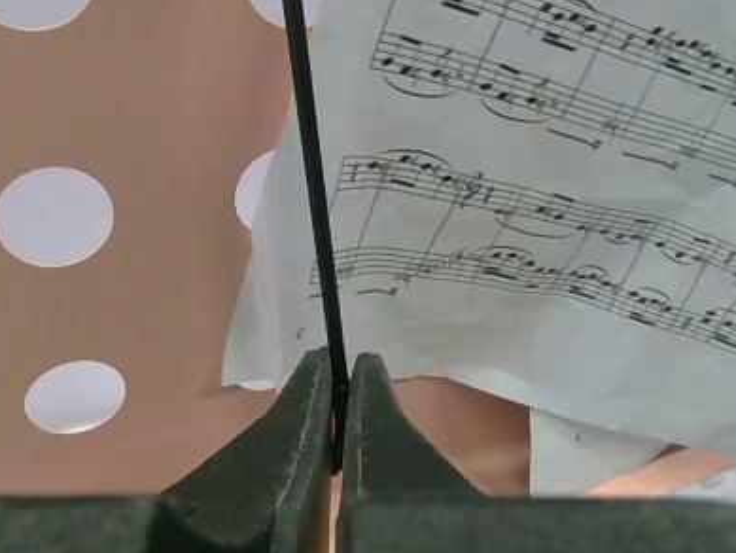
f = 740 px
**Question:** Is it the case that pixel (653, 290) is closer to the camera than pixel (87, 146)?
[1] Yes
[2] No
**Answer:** [2] No

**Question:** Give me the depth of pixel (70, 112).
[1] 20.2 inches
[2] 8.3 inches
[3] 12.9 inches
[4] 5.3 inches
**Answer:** [4] 5.3 inches

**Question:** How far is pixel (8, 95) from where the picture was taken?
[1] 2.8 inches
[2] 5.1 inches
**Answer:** [2] 5.1 inches

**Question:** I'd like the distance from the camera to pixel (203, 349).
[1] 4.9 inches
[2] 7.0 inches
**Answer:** [2] 7.0 inches

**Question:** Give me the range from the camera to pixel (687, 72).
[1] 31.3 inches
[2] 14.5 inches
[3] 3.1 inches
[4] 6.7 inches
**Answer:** [4] 6.7 inches

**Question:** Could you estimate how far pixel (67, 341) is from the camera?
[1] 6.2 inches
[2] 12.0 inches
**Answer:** [1] 6.2 inches

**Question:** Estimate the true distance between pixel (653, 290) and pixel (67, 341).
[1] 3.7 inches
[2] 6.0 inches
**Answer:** [2] 6.0 inches

